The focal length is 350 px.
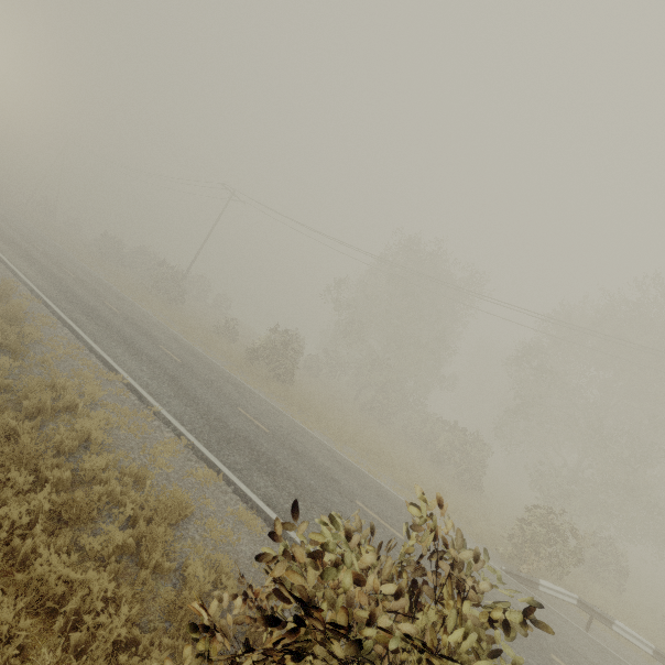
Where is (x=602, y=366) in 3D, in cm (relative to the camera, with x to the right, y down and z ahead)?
(1790, 224, 2296)

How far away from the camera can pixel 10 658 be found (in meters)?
3.76

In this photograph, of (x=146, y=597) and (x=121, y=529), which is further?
(x=121, y=529)

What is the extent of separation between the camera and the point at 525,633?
292cm

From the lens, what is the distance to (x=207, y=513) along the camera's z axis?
7.62 m

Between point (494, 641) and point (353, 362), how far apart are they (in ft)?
99.8

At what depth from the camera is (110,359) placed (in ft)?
41.5

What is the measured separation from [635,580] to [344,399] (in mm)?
20811

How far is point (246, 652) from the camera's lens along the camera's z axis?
216cm

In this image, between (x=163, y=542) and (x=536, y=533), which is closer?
(x=163, y=542)

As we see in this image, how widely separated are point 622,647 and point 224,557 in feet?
46.4

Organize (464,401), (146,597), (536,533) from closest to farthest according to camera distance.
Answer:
(146,597) → (536,533) → (464,401)

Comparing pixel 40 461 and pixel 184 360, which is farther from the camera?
pixel 184 360

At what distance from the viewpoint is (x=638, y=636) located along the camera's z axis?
419 inches

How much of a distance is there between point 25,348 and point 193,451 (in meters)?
6.06

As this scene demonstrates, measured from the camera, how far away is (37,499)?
18.2ft

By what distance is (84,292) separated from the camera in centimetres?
1955

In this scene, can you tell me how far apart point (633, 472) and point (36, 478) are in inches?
1011

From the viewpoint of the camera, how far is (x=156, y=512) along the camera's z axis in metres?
6.55

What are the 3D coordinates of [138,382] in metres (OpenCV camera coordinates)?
(-6.47, 1.68, 11.90)

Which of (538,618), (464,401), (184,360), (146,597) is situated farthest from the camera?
(464,401)
